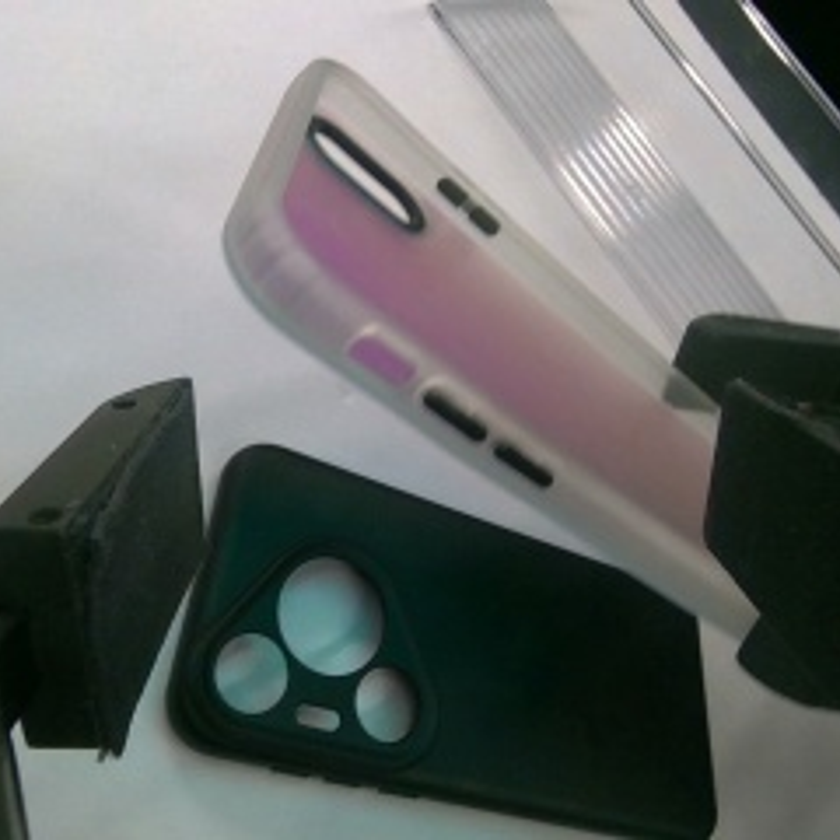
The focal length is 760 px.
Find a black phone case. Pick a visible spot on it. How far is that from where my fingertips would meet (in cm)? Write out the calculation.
Where the fingertips would meet: at (446, 433), depth ≈ 11.2 cm
Black phone case: at (540, 652), depth ≈ 21.4 cm
Ahead = object depth - fingertip depth = 21.4 - 11.2 = 10.2 cm
Right of the fingertips ≈ 3.6 cm
Down from the fingertips ≈ 6.3 cm
Total distance = √(ahead² + right² + down²) = √(10.2² + 3.6² + 6.3²) = 12.5 cm
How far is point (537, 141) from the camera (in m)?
0.342
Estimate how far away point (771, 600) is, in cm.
9.1
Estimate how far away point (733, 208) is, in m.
0.403
